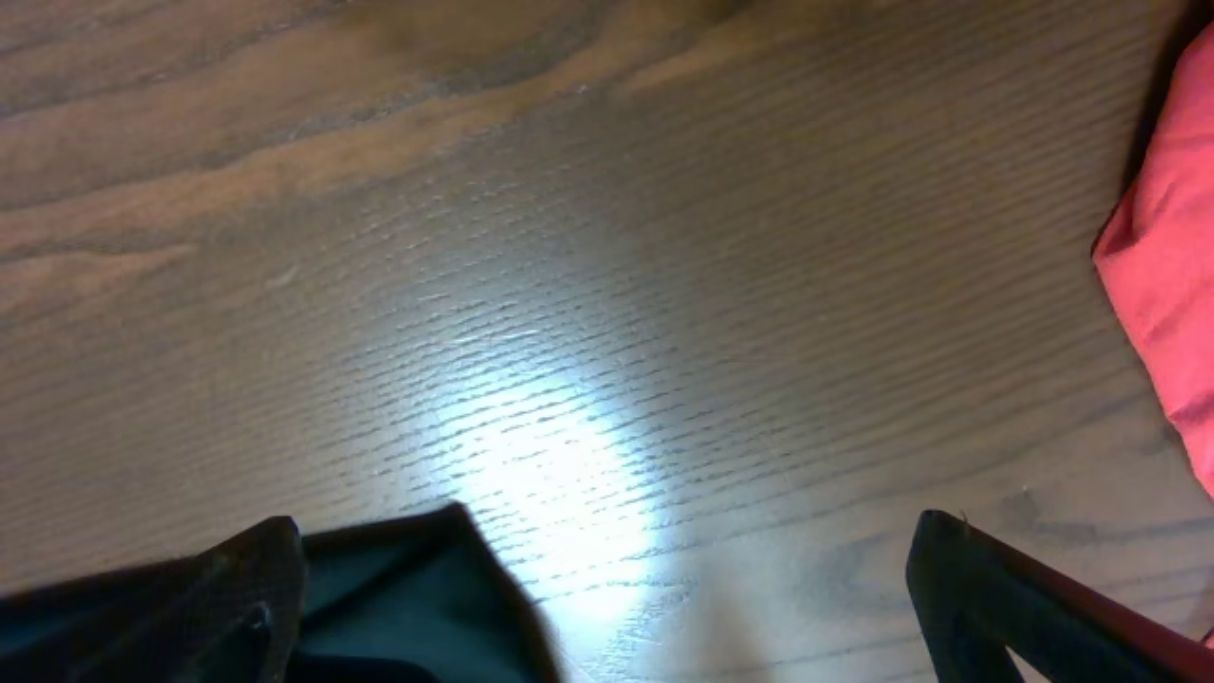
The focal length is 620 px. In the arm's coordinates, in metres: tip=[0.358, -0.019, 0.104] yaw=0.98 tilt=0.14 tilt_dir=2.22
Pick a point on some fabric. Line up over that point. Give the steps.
Fabric: at (1152, 255)
Going straight down, the gripper lands at: (587, 341)
Offset right in the picture ≈ 0.180 m
Offset up in the picture ≈ 0.031 m
Picture right, in the arm's axes = (cos(yaw), sin(yaw)) = (cos(0.98), sin(0.98)) = (0.557, 0.830)
Picture up, in the arm's axes = (-sin(yaw), cos(yaw)) = (-0.830, 0.557)
Move = offset right × picture right + offset up × picture up = 0.180 × (0.557, 0.830) + 0.031 × (-0.830, 0.557) = (0.075, 0.167) m
New position = tip + move = (0.358, -0.019) + (0.075, 0.167) = (0.433, 0.148) m
Length of the move = √(0.075² + 0.167²) = 0.183 m
Lined up before the move (within 0.02 m)? 0.183 ≥ 0.02, so no
